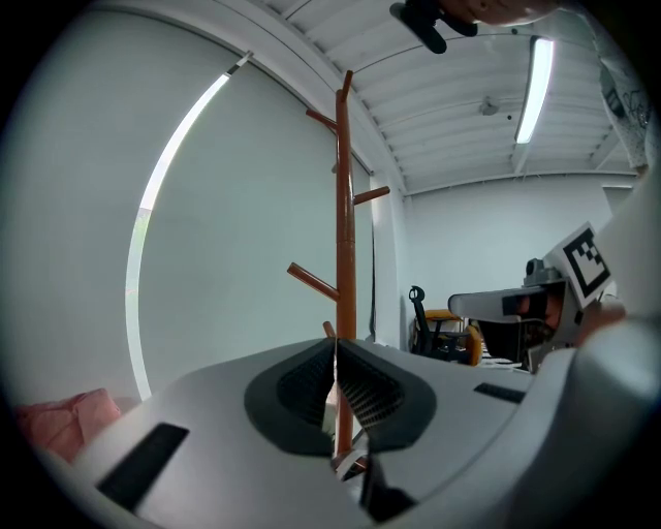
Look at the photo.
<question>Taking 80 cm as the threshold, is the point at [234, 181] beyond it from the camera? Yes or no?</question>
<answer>No.</answer>
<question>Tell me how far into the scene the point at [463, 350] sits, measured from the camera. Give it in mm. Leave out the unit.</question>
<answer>1171</answer>
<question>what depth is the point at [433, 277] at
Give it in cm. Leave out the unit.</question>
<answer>212.8</answer>
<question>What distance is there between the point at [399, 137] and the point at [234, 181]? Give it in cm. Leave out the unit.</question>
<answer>200.2</answer>
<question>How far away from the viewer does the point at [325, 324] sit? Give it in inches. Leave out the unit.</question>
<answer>12.2</answer>
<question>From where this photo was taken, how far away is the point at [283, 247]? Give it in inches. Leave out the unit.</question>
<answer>27.9</answer>
